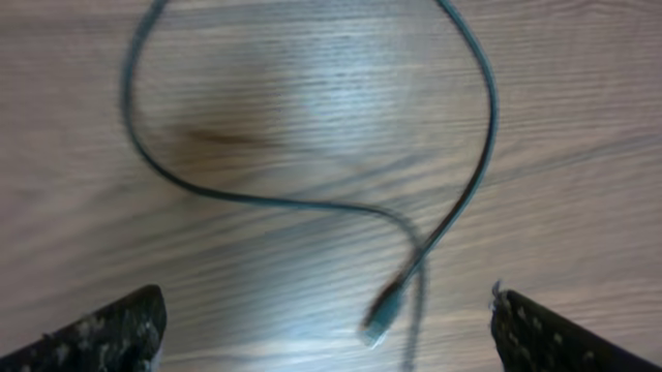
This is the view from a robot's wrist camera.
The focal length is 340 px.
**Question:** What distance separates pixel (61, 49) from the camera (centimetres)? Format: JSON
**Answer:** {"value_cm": 18.1}

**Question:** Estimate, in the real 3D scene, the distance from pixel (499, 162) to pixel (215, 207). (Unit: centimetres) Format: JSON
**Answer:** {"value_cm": 19.0}

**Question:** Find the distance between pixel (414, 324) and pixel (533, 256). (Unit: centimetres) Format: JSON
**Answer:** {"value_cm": 10.2}

